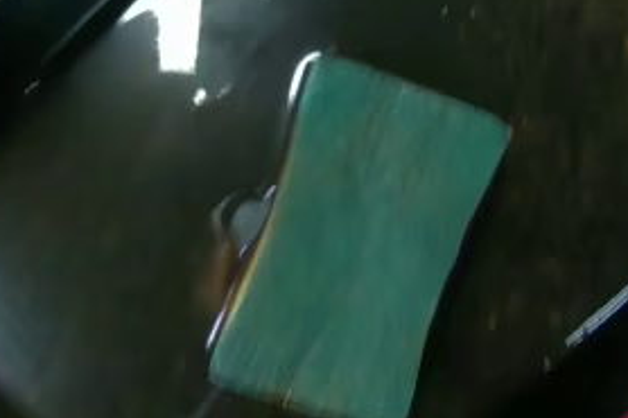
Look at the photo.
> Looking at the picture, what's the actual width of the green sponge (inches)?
Around 2.0 inches.
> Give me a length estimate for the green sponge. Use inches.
Around 3.7 inches.
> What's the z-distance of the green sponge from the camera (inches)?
Around 7.7 inches.
